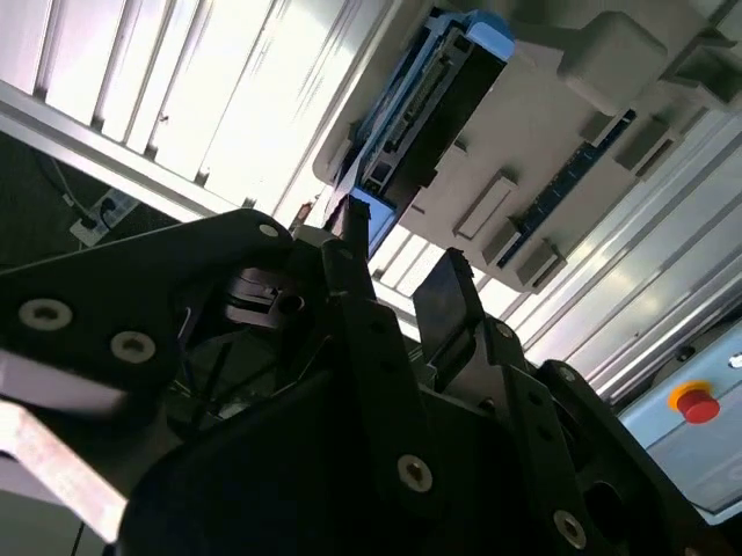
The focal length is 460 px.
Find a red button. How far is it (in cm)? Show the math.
Position in the image: (699, 408)
Opposite edges: (688, 392), (709, 421)
Apparent size = √((709 - 688)² + (421 - 392)²) = 36 px
Actual size ≈ 3.0 cm
Depth = focal length × actual size / apparent size = 460 × 3.0 / 36 = 38.3 cm
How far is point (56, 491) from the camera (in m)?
0.065
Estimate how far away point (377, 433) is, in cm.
6.9
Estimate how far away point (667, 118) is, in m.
0.307
